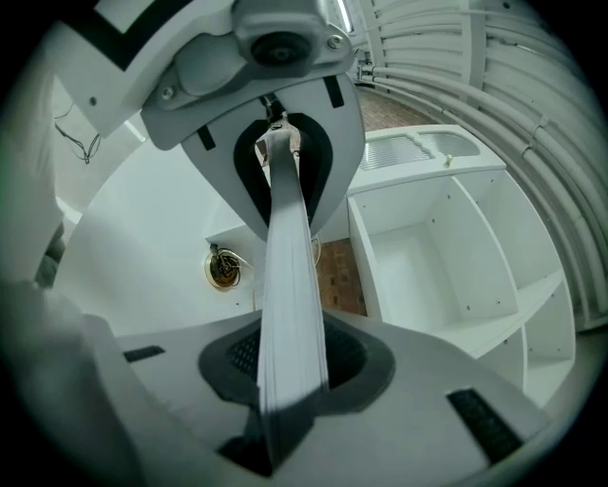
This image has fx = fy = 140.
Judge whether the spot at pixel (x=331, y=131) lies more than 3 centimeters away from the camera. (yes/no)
yes
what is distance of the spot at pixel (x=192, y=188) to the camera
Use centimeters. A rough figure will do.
44 centimeters
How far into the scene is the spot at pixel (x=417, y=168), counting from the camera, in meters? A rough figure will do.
0.30 meters
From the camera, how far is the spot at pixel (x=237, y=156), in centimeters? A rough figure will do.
6 centimeters
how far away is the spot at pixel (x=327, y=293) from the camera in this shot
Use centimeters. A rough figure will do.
54 centimeters
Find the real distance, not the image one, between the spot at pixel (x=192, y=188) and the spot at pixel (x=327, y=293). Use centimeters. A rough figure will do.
65 centimeters
